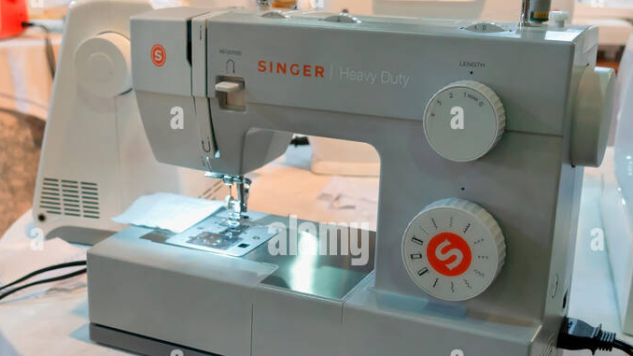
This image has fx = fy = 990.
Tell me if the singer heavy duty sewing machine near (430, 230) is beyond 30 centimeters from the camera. Yes.
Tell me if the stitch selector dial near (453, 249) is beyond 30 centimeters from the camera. Yes.
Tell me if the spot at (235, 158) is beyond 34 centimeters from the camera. Yes.
